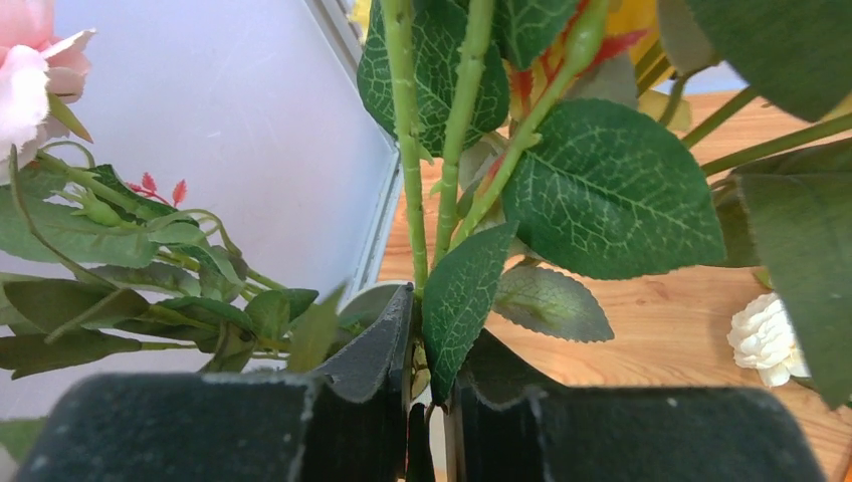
The along-axis distance from the fingertips to the pink bloom at (45, 65) works out to 1 in.
Measured left/right from the fingertips, the pink bloom at (45, 65) sits 4 in left.
